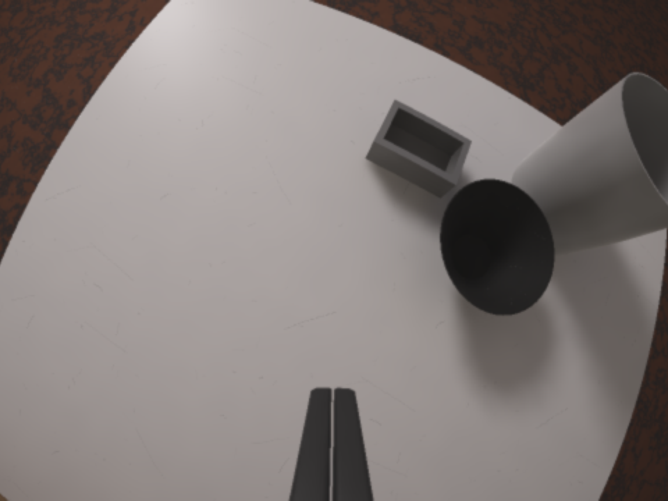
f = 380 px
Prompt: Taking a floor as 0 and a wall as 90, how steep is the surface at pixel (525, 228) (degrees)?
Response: 59 deg

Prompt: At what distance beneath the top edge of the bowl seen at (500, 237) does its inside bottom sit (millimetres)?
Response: 57 millimetres

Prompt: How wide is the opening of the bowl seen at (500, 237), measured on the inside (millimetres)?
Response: 114 millimetres

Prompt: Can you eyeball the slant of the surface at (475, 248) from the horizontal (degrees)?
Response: 0 deg

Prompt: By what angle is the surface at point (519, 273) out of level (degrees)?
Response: 58 deg

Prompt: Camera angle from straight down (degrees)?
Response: 13 deg

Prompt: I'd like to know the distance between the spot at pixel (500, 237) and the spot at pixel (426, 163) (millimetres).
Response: 103 millimetres

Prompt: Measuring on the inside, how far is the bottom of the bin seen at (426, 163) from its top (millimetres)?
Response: 31 millimetres

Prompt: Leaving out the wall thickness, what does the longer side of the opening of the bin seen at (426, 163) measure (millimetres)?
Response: 70 millimetres

